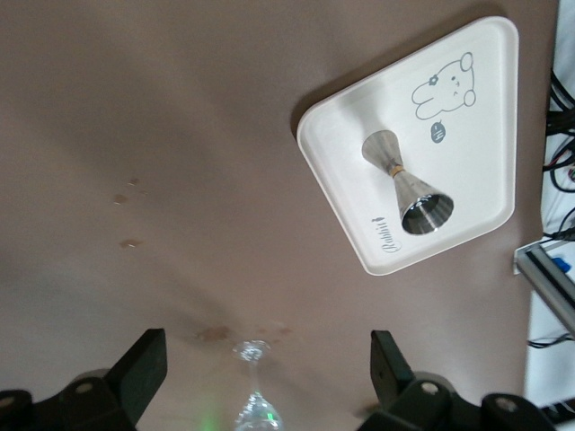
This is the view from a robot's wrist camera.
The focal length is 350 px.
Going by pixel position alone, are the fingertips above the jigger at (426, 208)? no
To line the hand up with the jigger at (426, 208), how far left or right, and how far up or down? right by 12.6 centimeters / up by 5.9 centimeters
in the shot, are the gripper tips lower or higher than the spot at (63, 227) lower
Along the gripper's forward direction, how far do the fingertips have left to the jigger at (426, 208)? 13.8 centimeters
